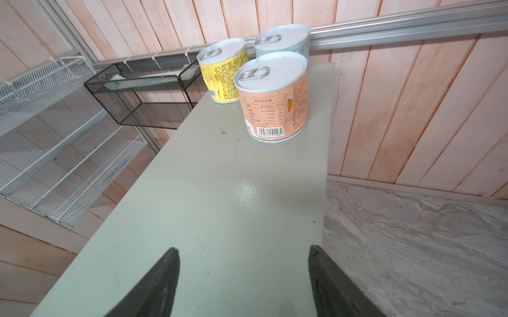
- Robot, how far up or down in your own frame do you need to shift to line up with the plain-lidded tin at pixel [270, 79] (centimetres)?
- 7.2 cm up.
- Could you work out how far sideways the hand needs to shift to line up with the plain-lidded tin at pixel [270, 79] (centimetres)?
- 3.0 cm to the right.
